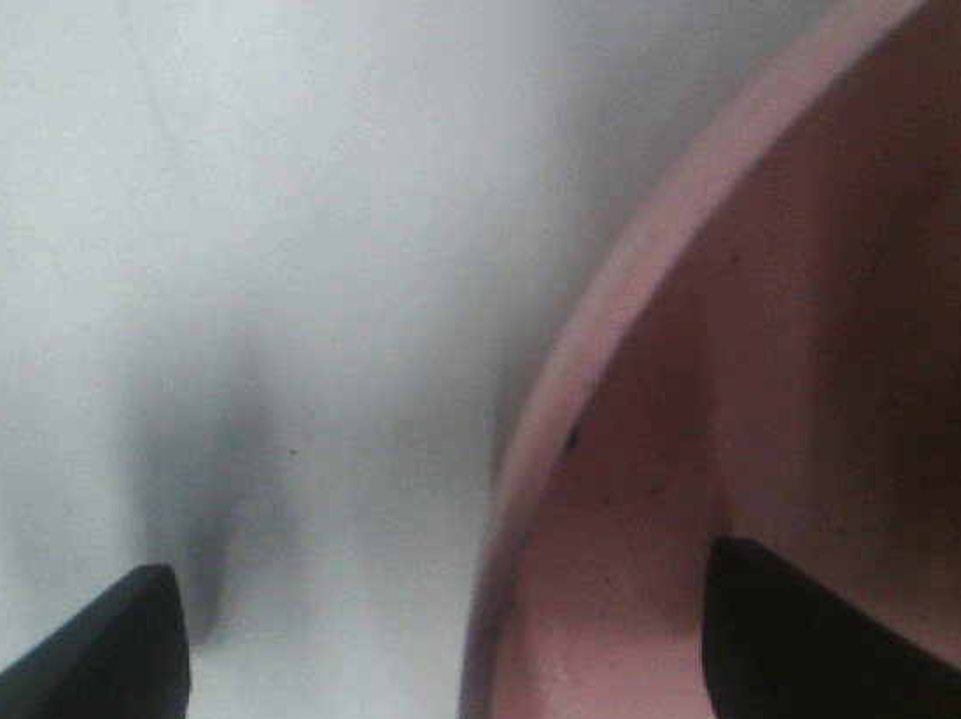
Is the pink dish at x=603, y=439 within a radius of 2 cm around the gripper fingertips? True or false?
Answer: false
